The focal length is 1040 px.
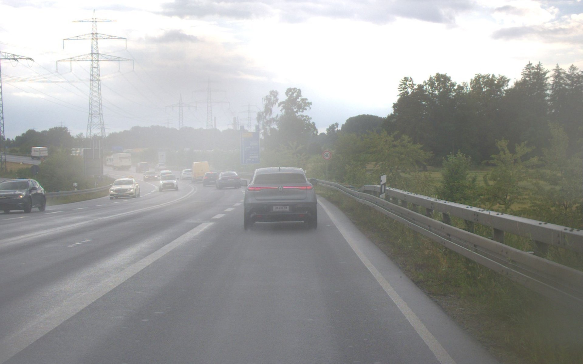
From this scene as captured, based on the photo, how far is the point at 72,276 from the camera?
14336 millimetres

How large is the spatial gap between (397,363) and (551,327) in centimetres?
157

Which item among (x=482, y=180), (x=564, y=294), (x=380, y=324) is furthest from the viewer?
(x=482, y=180)

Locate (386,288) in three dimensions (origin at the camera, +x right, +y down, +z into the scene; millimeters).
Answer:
(1185, 1336, 12711)

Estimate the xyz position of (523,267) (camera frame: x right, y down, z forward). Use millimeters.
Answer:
(2090, 793, 9275)

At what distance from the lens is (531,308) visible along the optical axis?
9708 mm

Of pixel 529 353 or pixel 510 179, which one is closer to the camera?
pixel 529 353

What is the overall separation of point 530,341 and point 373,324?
1.55 m

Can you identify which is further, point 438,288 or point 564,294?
point 438,288

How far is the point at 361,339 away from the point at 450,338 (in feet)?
2.60

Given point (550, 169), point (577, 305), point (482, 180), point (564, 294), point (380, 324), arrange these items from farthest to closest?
point (482, 180) → point (550, 169) → point (380, 324) → point (564, 294) → point (577, 305)

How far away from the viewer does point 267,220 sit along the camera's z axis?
23.6 metres

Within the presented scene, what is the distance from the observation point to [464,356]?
26.8 feet

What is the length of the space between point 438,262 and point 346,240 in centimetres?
489

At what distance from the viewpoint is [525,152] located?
52210 mm

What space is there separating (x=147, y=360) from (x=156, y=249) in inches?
440

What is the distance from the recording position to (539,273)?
9238 mm

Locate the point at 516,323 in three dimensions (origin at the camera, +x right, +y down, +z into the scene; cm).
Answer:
(223, 142, 1026)

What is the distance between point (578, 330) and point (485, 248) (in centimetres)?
316

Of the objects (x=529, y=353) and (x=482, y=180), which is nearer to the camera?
(x=529, y=353)

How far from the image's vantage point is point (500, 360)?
26.4 ft

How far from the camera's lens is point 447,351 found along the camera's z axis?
8.37m

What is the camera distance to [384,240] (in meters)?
20.9
